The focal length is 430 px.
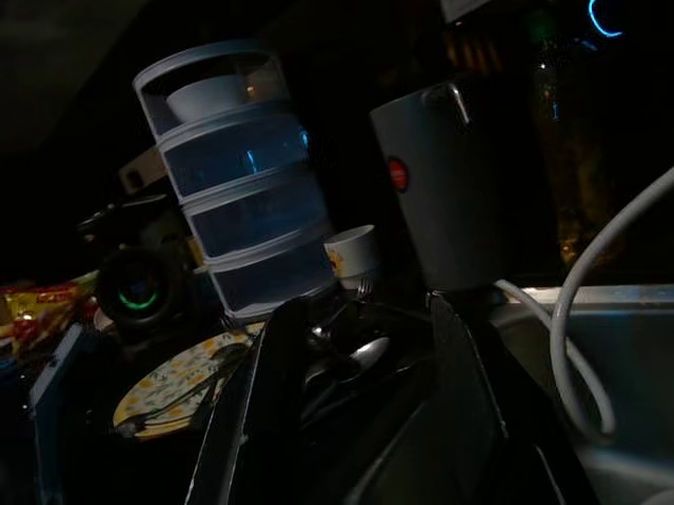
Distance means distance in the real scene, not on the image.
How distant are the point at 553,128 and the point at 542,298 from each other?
17.5cm

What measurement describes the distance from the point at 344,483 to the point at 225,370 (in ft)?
0.671

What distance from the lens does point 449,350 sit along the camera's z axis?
0.093m

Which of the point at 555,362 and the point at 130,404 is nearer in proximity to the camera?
the point at 555,362

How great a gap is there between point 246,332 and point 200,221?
0.207 m

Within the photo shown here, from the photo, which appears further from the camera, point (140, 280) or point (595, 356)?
point (140, 280)

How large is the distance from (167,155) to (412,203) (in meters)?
0.373

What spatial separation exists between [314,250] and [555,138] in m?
0.370

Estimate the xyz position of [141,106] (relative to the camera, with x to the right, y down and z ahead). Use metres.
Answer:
(-0.287, -0.201, 0.620)

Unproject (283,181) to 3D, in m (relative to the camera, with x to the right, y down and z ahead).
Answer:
(-0.080, -0.094, 0.638)

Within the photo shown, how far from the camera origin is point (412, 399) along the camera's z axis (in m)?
0.363

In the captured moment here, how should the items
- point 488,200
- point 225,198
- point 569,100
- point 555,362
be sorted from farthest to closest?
point 225,198
point 488,200
point 569,100
point 555,362

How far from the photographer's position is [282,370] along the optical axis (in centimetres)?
7.8

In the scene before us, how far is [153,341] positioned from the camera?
0.712m

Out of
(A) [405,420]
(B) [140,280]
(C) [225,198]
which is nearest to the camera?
(A) [405,420]

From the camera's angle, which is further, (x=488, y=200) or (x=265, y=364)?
(x=488, y=200)

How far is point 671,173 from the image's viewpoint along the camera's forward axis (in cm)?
29.7

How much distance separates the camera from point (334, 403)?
349mm

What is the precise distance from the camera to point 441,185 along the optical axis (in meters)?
0.465

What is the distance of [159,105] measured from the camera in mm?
627

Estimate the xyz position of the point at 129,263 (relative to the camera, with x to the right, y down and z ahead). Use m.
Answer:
(-0.352, 0.034, 0.715)

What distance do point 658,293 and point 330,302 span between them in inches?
15.38

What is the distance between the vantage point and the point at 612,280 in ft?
1.374
